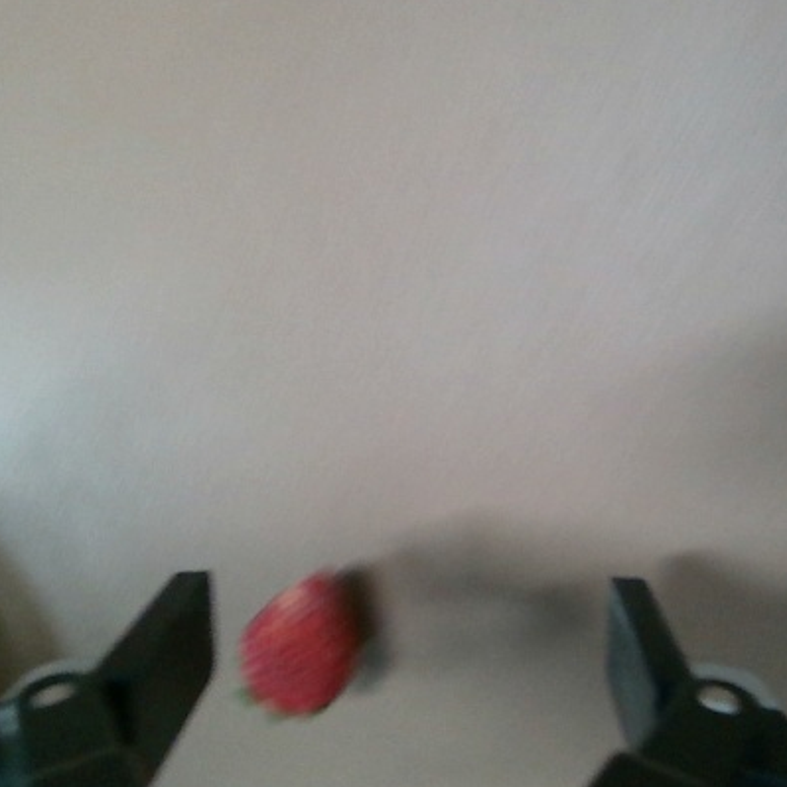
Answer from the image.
Tell the distance of the fingers tips to the single strawberry.
around 6.2 centimetres
